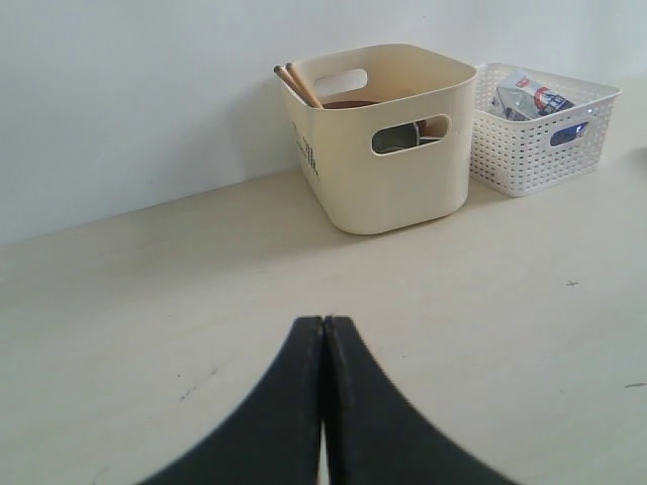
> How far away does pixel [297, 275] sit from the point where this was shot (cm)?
47.4 cm
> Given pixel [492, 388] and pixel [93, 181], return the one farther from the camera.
Pixel [93, 181]
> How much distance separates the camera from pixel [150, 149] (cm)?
62.5 cm
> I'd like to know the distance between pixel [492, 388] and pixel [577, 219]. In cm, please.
23.7 cm
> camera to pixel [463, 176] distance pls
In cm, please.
51.2 cm
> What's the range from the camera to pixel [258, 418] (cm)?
7.4 cm
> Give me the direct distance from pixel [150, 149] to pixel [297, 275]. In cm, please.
28.2 cm
